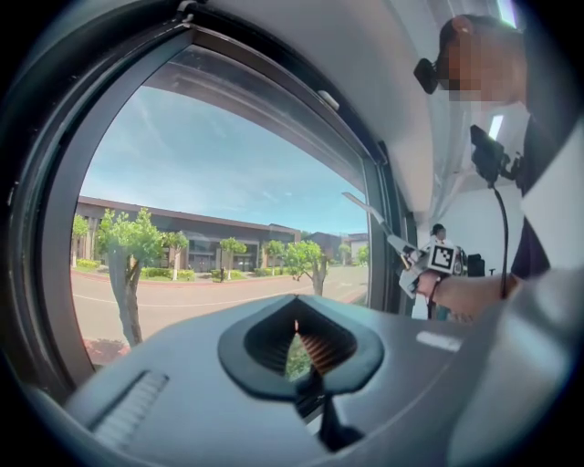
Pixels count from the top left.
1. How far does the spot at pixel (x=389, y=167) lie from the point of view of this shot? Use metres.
That's 0.528 m.
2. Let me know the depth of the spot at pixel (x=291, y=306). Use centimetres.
Approximately 9.5 cm.
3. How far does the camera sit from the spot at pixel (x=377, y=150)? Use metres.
Its depth is about 0.460 m.
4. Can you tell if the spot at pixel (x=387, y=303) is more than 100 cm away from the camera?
No.
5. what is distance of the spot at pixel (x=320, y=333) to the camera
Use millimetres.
It's about 77 mm away.
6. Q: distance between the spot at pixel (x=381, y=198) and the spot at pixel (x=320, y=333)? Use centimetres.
61.8 cm or so.
